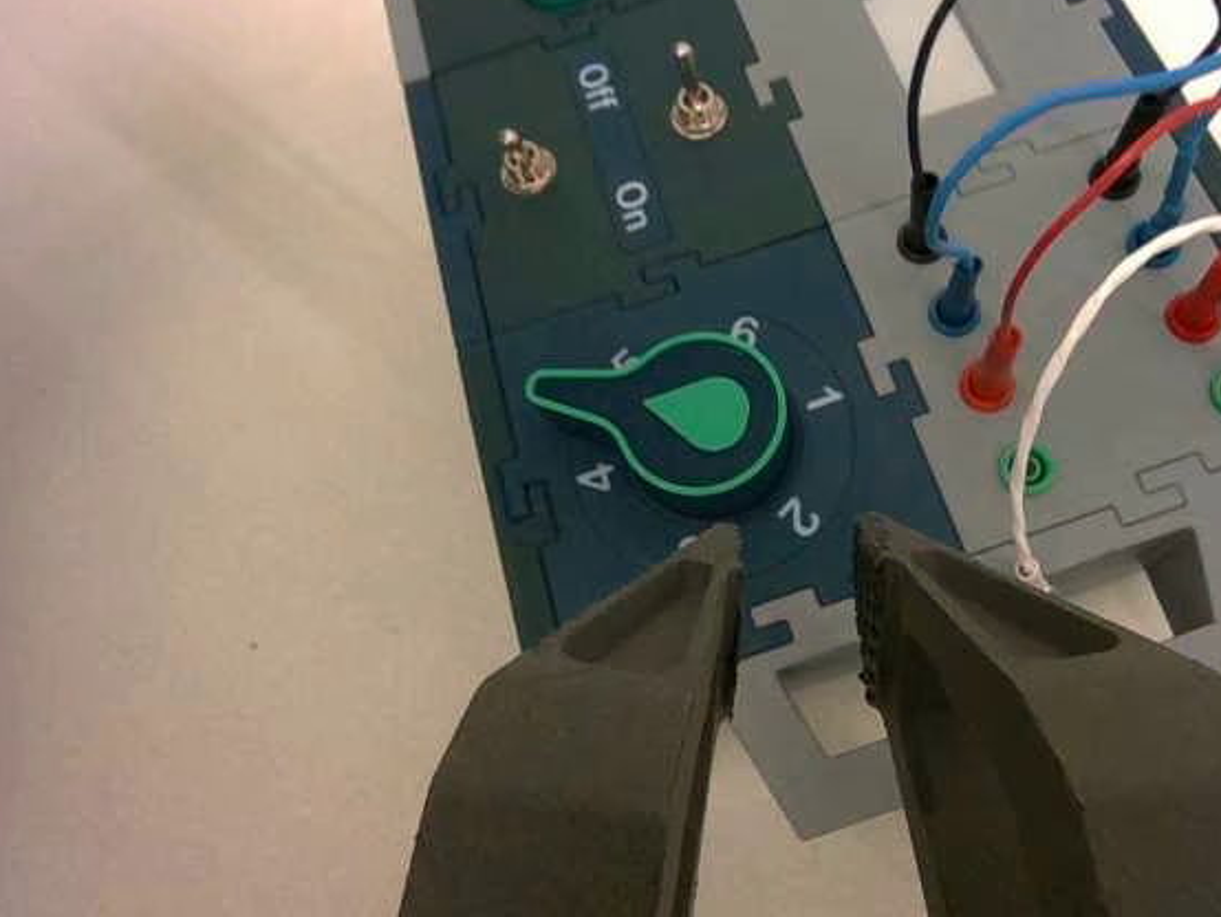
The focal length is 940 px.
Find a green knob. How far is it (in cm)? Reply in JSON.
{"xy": [688, 417], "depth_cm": 21.9}
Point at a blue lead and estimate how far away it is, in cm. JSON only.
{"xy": [1098, 91], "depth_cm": 16.3}
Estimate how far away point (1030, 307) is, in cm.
24.4
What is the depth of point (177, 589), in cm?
33.4
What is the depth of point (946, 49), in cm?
27.9
